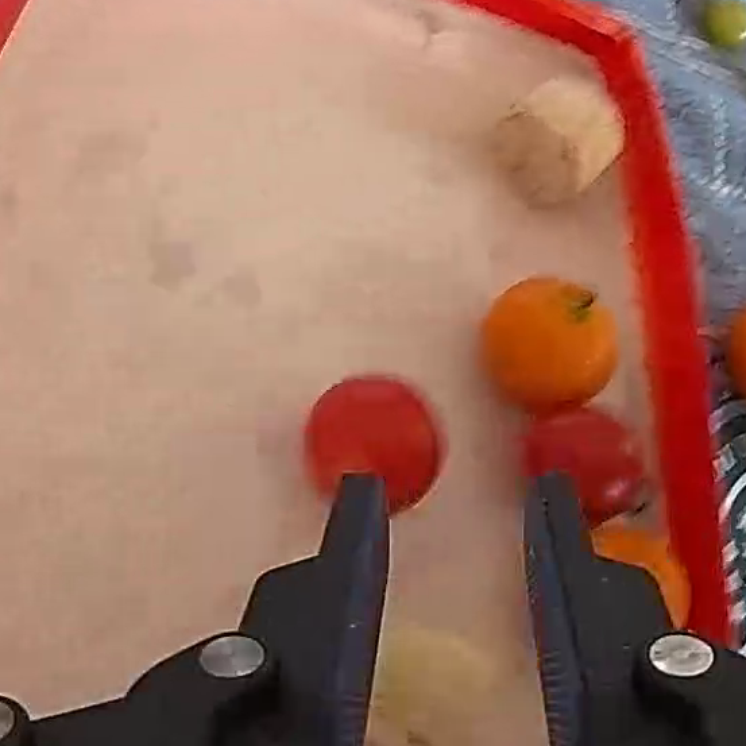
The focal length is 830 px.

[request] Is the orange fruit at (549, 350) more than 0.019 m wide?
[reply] Yes.
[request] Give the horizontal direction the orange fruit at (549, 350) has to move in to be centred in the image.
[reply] Left.
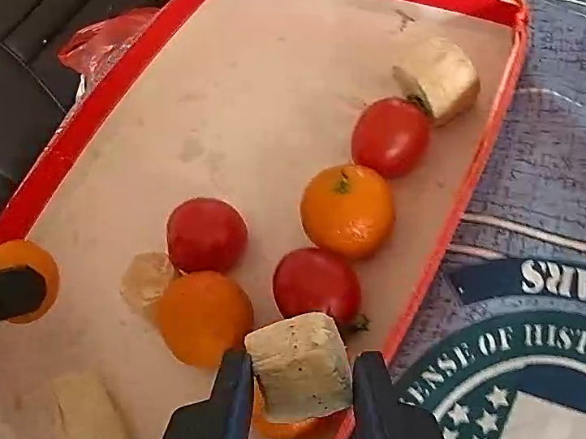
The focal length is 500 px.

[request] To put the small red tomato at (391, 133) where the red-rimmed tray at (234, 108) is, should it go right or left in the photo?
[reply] Left.
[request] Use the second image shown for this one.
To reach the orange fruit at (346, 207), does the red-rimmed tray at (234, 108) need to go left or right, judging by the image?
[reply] Right.
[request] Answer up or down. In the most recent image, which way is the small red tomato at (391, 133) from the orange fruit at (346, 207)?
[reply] Up.
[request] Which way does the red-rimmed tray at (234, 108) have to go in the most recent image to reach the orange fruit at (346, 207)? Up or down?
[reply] Down.
